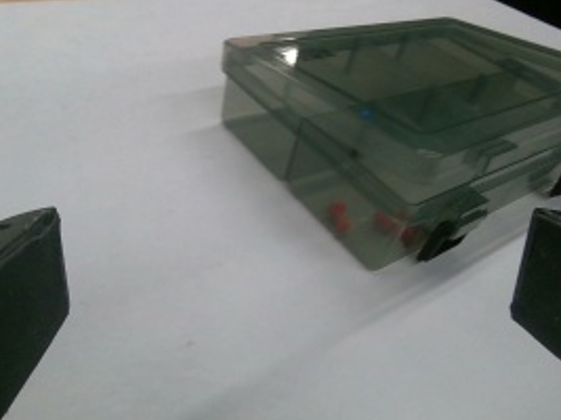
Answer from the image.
Input: Judging by depth only, is pixel 314,391 nearer to the viewer than the box near 427,110? (yes/no)
Output: yes
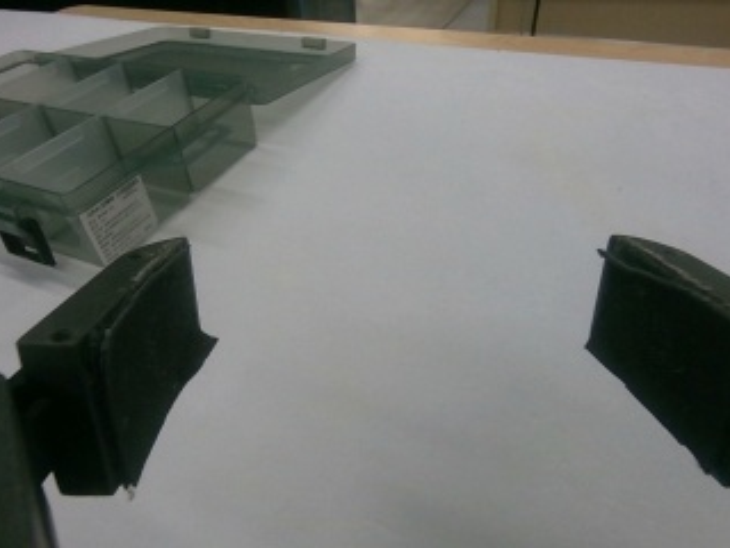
Input: Judging by depth only, is pixel 416,524 nearer to the viewer than pixel 382,341? (yes/no)
Output: yes
